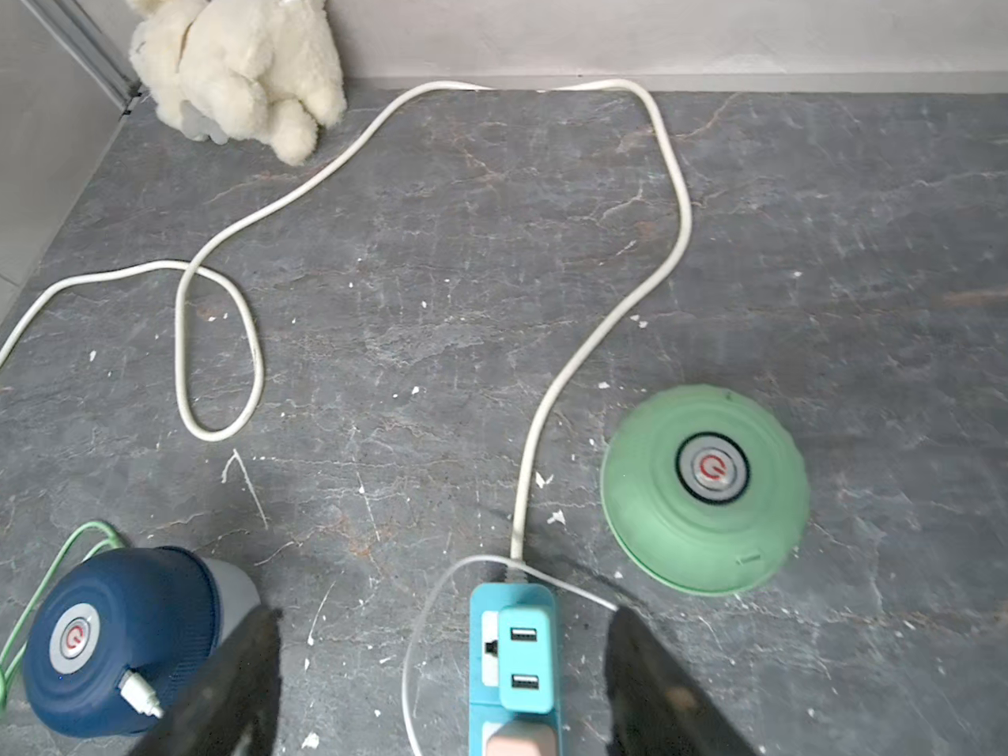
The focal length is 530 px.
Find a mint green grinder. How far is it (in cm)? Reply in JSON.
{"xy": [704, 472], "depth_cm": 22.7}
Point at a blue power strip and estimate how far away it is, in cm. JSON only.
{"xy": [483, 712], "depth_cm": 28.1}
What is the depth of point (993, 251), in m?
0.338
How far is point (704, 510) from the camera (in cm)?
22.1
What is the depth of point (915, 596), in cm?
27.9
